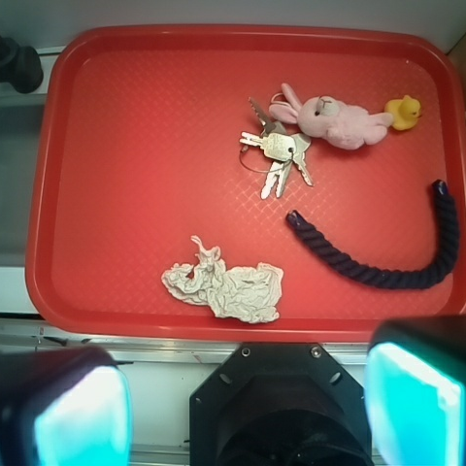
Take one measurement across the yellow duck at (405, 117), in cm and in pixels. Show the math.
True size ≈ 3.0 cm
Edge pixels: (399, 99), (409, 128)
Size in the image = √((409 − 399)² + (128 − 99)²) = 31 px
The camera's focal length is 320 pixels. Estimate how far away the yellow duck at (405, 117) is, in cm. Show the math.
Depth = focal length × true size ÷ size in the image = 320 × 3.0 ÷ 31 = 31.0 cm
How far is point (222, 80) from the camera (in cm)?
33.2
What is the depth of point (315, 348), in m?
0.285
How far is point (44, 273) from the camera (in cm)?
30.0
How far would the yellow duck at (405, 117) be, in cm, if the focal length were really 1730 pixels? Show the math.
Depth = focal length × true size ÷ size in the image = 1730 × 3.0 ÷ 31 = 167.4 cm
